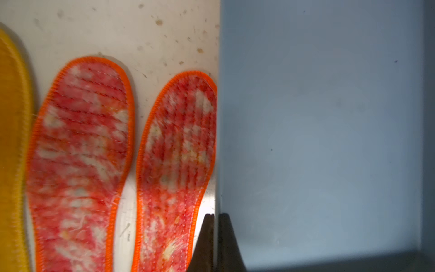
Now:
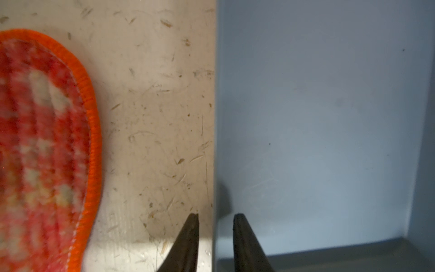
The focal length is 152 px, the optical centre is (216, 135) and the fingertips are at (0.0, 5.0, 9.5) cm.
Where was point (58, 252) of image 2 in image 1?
[194, 190]
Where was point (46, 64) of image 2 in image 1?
[204, 88]
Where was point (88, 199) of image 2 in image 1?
[212, 161]
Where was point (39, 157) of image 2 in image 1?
[193, 135]
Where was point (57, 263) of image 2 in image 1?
[192, 196]
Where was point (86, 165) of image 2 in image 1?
[213, 142]
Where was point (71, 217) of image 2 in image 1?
[204, 169]
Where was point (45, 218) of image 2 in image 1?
[191, 168]
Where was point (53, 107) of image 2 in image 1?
[202, 110]
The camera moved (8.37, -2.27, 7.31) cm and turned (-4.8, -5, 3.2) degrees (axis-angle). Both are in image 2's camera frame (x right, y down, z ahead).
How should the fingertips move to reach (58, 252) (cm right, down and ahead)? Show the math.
In image 1: (194, 190)
Lens distortion: small
Without the rotation = (194, 190) rotated by (4.8, 5, -3.2) degrees = (210, 176)
Disparity in x = 210 - 58 = 152 px
Pixels from centre = 210 - 216 = -6 px
Depth = (focal length × move right - pixels from centre × move ahead) / disparity = (152 × 8.37 - (-6) × 7.31) / 152 = (1272.24 - (-43.86)) / 152 = 1316.1 / 152 = 8.7 cm
Right of the camera ≈ -9.1 cm
Down from the camera ≈ 6.4 cm
From the fingertips = (right, down, depth) - fingertips = (-9.1, 6.4, 8.7) - (0.0, 5.0, 9.5) = (-9.1, 1.4, -0.8) cm
Between the fingers? no
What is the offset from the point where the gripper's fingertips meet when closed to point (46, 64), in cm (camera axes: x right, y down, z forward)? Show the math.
In image 1: (204, 88)
Lens distortion: small
Without the rotation = (204, 88) rotated by (4.8, 5, -3.2) degrees = (214, 74)
Disparity in x = 214 - 46 = 168 px
Pixels from centre = 214 - 216 = -2 px
Depth = (focal length × move right - pixels from centre × move ahead) / disparity = (152 × 8.37 - (-2) × 7.31) / 168 = (1272.24 - (-14.62)) / 168 = 1286.86 / 168 = 7.7 cm
Right of the camera ≈ -8.7 cm
Down from the camera ≈ -3.3 cm
From the fingertips = (right, down, depth) - fingertips = (-8.7, -3.3, 7.7) - (0.0, 5.0, 9.5) = (-8.7, -8.3, -1.8) cm
Between the fingers? no
